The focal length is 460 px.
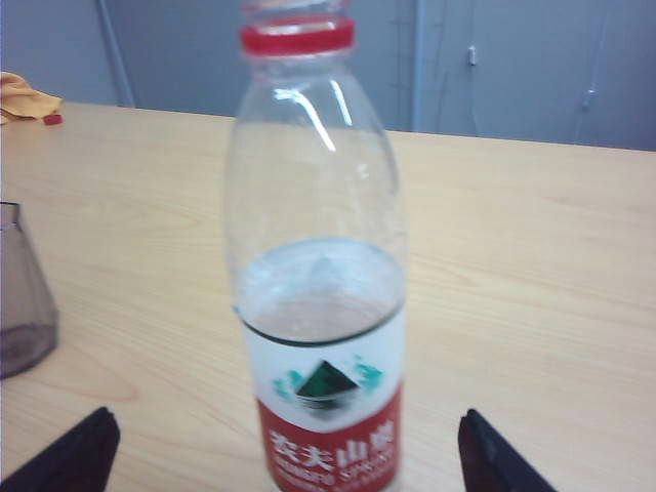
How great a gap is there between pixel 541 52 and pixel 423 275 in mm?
1527

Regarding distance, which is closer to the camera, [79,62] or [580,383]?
[580,383]

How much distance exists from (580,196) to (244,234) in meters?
0.471

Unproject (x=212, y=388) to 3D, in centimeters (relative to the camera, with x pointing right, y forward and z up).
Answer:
(-7.7, 29.8, -9.2)

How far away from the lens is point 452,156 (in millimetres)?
632

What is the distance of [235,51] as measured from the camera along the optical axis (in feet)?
6.713

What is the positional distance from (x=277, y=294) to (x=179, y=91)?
7.862 feet

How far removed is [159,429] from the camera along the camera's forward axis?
0.273 metres

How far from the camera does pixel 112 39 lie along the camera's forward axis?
2.333 meters

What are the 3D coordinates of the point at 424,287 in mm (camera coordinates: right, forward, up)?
(74, 378, -35)

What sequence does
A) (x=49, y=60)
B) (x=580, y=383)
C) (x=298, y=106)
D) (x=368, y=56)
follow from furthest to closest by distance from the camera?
(x=49, y=60), (x=368, y=56), (x=580, y=383), (x=298, y=106)

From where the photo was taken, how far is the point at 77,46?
2237 mm

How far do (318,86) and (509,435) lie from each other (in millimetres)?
221

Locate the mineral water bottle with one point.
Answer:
(320, 306)

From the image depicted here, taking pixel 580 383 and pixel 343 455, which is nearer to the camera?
pixel 343 455

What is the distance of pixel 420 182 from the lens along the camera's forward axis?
1.833 feet

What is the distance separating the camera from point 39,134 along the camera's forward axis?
839mm

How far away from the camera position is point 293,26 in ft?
0.392
